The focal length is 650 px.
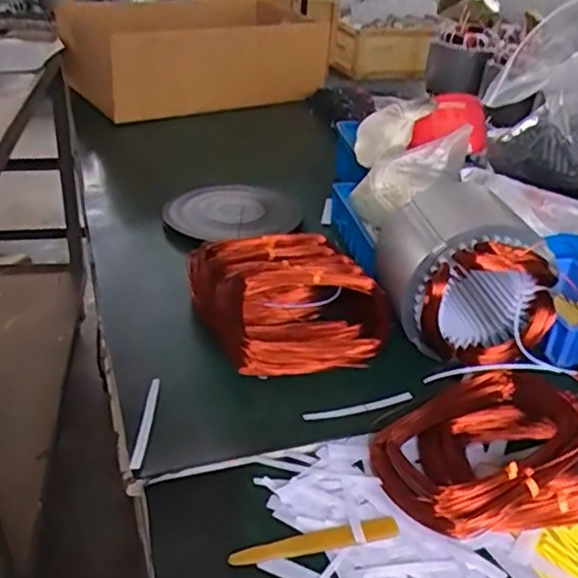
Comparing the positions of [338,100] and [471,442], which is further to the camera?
[338,100]

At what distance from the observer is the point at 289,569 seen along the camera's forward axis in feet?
1.532

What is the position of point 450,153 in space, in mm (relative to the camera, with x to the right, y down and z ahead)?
(204, -171, 822)

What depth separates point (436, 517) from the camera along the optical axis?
1.618 ft

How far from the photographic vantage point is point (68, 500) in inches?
71.02

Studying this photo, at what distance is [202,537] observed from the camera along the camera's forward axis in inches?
18.81

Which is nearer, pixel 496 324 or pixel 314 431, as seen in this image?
pixel 314 431

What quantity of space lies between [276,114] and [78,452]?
42.90 inches

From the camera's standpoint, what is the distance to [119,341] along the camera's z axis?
0.842 meters

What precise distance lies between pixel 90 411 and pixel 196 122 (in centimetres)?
90.6

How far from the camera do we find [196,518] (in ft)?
1.611

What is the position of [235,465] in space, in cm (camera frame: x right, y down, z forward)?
(-4.5, 14.8, 54.2)

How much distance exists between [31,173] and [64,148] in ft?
1.082

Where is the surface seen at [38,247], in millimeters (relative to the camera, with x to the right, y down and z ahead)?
(-884, -145, 2291)

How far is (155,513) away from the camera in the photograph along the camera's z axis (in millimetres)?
498

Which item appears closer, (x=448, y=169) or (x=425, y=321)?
(x=425, y=321)

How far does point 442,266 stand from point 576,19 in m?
0.401

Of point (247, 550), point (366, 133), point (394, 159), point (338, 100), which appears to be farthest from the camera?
point (338, 100)

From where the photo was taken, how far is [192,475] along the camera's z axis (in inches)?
20.91

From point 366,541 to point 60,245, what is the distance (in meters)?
2.105

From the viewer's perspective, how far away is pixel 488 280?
0.622m

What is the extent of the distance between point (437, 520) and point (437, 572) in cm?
3.8

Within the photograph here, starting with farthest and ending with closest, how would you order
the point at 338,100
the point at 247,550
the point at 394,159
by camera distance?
the point at 338,100 → the point at 394,159 → the point at 247,550
